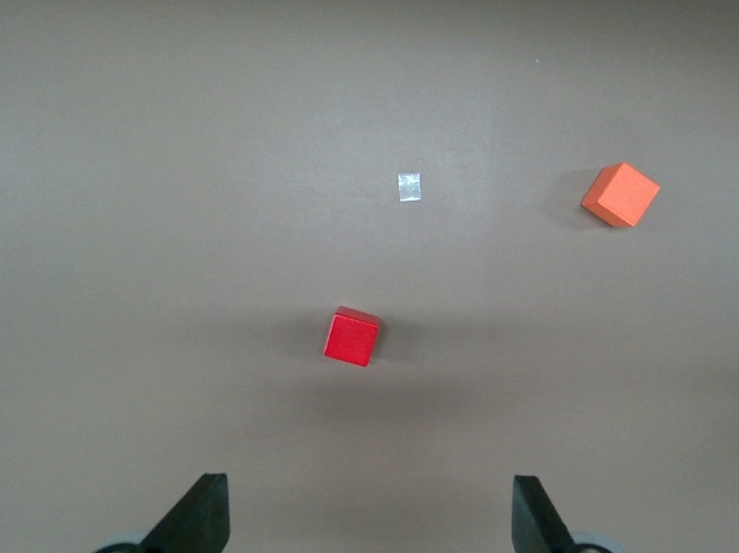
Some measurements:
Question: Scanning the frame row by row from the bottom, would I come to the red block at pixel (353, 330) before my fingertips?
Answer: no

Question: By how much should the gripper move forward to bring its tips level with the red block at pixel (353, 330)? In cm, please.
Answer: around 35.5 cm

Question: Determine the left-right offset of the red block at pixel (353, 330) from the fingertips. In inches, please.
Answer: 1.7 in left

